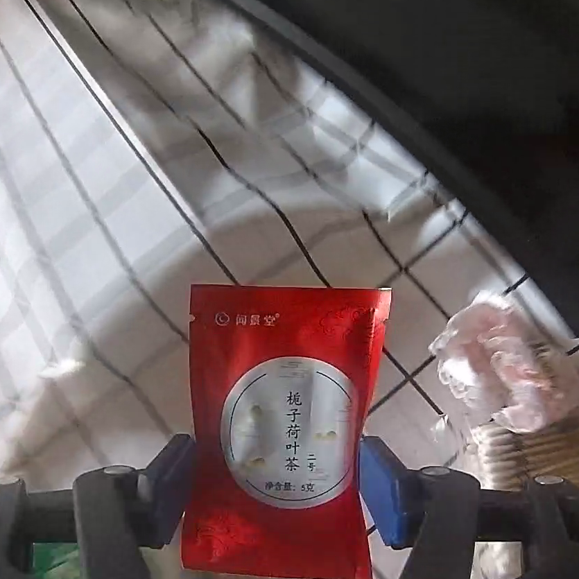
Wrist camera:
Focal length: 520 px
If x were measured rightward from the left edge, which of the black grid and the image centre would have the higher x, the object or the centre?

The centre.

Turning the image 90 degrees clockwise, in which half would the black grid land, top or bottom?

Top.

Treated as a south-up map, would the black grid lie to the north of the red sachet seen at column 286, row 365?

No.

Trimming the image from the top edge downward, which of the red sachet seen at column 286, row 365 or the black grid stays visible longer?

The red sachet.

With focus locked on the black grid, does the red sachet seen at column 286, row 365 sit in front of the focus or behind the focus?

In front of the focus.

